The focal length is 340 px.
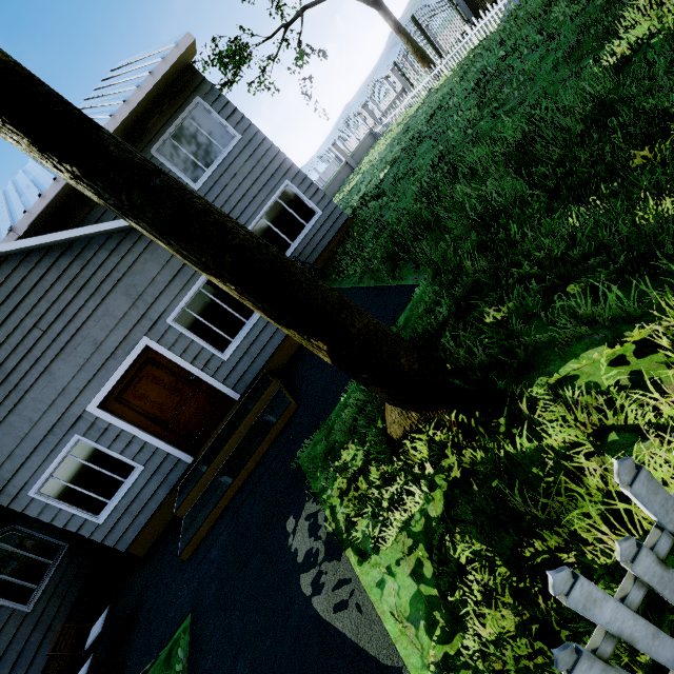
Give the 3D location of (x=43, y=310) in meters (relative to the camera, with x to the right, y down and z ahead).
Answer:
(-5.22, -0.48, 6.00)

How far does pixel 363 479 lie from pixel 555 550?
1.78m

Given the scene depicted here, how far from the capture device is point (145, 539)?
7055 mm

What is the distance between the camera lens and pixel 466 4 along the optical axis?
77.2ft

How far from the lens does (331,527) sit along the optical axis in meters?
3.30

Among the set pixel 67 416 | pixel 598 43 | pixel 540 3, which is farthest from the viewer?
pixel 540 3

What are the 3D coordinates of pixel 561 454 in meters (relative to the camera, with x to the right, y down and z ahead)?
(1.41, 0.74, 2.11)

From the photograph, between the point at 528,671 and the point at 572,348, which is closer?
the point at 528,671

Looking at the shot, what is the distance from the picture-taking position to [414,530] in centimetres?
261

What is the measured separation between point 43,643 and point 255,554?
6.48 m

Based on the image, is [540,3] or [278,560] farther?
[540,3]

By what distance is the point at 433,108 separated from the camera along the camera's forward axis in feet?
42.0

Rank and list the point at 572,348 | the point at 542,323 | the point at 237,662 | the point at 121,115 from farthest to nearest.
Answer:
the point at 121,115
the point at 237,662
the point at 542,323
the point at 572,348

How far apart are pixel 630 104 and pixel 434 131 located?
26.3 feet

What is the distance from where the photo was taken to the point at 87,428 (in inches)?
254

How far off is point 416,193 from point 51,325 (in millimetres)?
7840

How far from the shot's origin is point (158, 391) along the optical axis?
6840 mm

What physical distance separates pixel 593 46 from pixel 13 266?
10.1m

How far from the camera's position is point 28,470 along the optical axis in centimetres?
620

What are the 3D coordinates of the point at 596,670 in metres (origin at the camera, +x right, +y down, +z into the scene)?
(0.80, 1.03, 1.04)

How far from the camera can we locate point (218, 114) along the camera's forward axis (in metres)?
9.20

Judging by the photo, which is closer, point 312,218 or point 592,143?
point 592,143

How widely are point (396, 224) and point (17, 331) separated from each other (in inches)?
294
